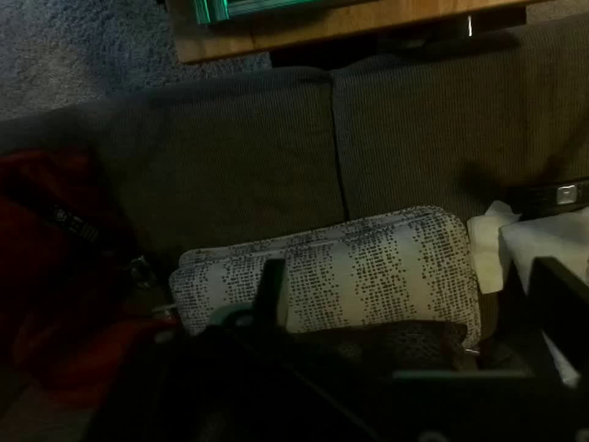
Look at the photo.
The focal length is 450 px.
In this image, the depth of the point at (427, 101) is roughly 32.5 in.
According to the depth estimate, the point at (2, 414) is 44.4 in from the camera.
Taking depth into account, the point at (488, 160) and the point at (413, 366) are 16.6 in apart.
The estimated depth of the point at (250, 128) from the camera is 35.9 in.
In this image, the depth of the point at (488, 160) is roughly 33.2 in.
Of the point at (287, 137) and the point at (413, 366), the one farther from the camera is the point at (287, 137).
